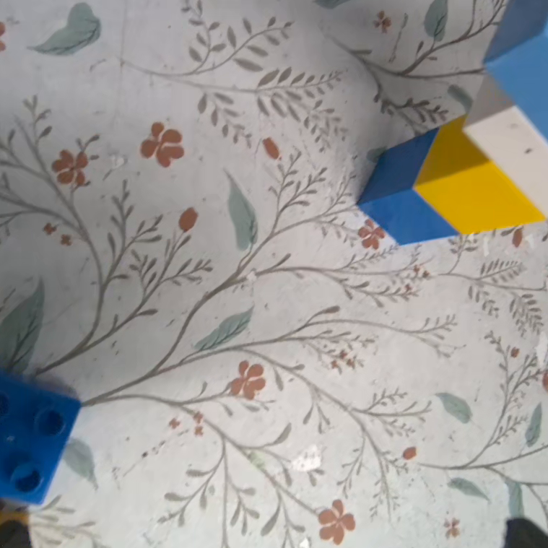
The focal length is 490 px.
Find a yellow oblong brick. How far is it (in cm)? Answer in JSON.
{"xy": [463, 185], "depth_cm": 17.6}
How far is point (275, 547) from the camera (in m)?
0.20
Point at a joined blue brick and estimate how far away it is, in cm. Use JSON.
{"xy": [390, 201], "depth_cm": 21.1}
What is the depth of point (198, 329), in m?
0.19
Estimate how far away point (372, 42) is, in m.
0.24
